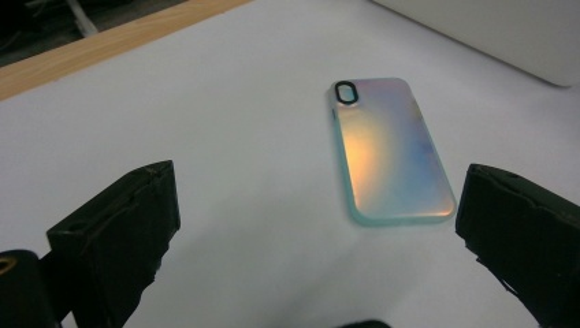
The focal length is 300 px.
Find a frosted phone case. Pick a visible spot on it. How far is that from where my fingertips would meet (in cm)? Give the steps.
Where the fingertips would meet: at (315, 184), depth ≈ 11.4 cm
Frosted phone case: at (400, 194), depth ≈ 22.0 cm
Forward = object depth - fingertip depth = 22.0 - 11.4 = 10.6 cm
Right of the fingertips ≈ 7.2 cm
Down from the fingertips ≈ 1.5 cm
Total distance = sqrt(forward^2 + right^2 + down^2) = sqrt(10.6^2 + 7.2^2 + 1.5^2) = 12.9 cm
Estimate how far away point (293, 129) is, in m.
0.258
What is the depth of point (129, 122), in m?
0.260
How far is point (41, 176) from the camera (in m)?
0.226
